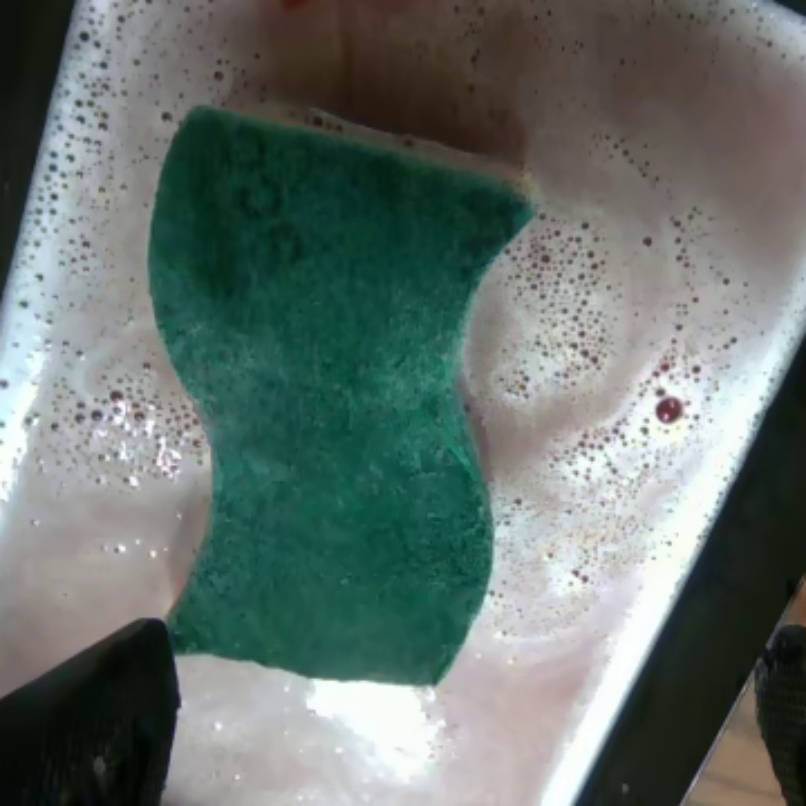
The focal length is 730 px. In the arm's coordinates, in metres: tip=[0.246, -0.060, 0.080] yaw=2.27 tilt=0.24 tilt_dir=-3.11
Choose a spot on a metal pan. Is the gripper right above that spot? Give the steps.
Metal pan: at (800, 448)
Where the gripper would land: (416, 485)
Gap right in the image ≈ 0.103 m
Gap up in the image ≈ -0.003 m
Image right, in the arm's axes = (cos(yaw), sin(yaw)) = (cos(2.27), sin(2.27)) = (-0.644, 0.765)
Image up, in the arm's axes = (-sin(yaw), cos(yaw)) = (-0.765, -0.644)
Move = gap right × image right + gap up × image up = 0.103 × (-0.644, 0.765) + (-0.003) × (-0.765, -0.644) = (-0.064, 0.081) m
Goal = tip + move = (0.246, -0.060) + (-0.064, 0.081) = (0.182, 0.021) m
Length of the move = √((-0.064)² + 0.081²) = 0.103 m
Lined up (within 0.02 m)? 0.103 ≥ 0.02, so no
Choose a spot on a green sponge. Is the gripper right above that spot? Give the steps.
Green sponge: at (334, 404)
Where the gripper would land: (416, 485)
Gap right in the image ≈ -0.016 m
Gap up in the image ≈ 0.018 m
Image right, in the arm's axes = (cos(yaw), sin(yaw)) = (cos(2.27), sin(2.27)) = (-0.644, 0.765)
Image up, in the arm's axes = (-sin(yaw), cos(yaw)) = (-0.765, -0.644)
Move = gap right × image right + gap up × image up = -0.016 × (-0.644, 0.765) + 0.018 × (-0.765, -0.644) = (-0.003, -0.024) m
Goal = tip + move = (0.246, -0.060) + (-0.003, -0.024) = (0.243, -0.084) m
Length of the move = √((-0.003)² + (-0.024)²) = 0.024 m
Lined up (within 0.02 m)? 0.024 ≥ 0.02, so no
